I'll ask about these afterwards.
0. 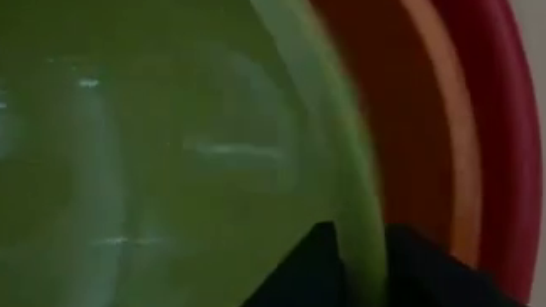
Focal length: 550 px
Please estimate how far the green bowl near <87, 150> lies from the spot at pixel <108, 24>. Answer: Approximately 36 millimetres
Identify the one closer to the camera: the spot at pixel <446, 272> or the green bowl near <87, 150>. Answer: The spot at pixel <446, 272>
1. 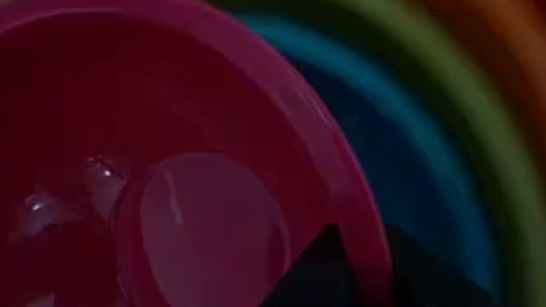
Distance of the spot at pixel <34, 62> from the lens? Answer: Approximately 114 millimetres
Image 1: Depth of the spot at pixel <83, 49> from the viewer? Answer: Approximately 113 millimetres
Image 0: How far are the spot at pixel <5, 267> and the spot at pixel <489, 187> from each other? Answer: Approximately 134 millimetres
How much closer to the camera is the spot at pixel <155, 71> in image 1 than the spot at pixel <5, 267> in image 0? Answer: 42 millimetres
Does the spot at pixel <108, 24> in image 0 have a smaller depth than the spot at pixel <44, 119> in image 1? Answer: No
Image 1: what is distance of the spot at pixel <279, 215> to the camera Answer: Approximately 123 millimetres
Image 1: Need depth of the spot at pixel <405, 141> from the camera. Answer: Approximately 143 millimetres
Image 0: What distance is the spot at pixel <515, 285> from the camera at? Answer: Approximately 124 millimetres
